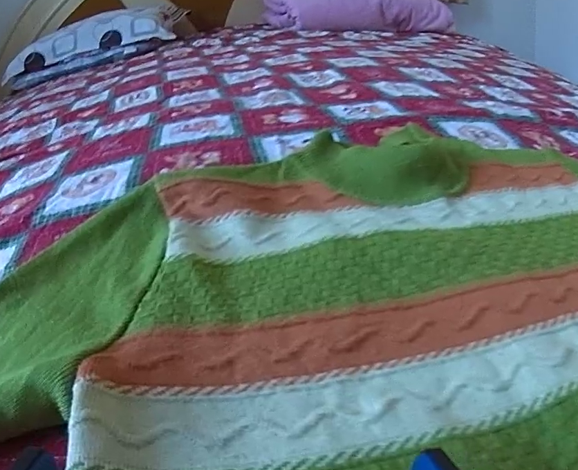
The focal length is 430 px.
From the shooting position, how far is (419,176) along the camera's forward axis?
0.29 meters

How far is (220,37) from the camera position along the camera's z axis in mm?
1197

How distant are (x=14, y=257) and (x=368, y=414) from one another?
0.27m

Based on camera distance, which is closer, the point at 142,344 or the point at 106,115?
the point at 142,344

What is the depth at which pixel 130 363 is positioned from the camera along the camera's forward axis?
0.16 metres

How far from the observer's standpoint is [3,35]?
51.63 inches

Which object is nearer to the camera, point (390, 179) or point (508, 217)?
point (508, 217)

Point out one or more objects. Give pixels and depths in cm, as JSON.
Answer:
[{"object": "purple pillow", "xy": [352, 6], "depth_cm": 111.7}, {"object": "car-print pillow", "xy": [98, 41], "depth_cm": 114.6}, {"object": "small knitted sweater", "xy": [381, 356], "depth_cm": 16.8}]

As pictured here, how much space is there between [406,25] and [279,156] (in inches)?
42.06

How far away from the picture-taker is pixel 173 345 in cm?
17.5

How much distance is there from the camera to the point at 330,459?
131mm

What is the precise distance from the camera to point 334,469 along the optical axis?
0.418 ft

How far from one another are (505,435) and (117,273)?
212 millimetres

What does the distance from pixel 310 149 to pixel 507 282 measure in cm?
18.2

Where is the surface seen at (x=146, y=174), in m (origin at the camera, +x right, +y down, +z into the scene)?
(-0.116, -0.054, 0.339)

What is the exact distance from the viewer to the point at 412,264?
0.22 metres

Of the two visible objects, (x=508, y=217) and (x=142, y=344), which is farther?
(x=508, y=217)

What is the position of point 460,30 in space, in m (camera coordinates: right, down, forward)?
(0.816, -0.988, 1.709)
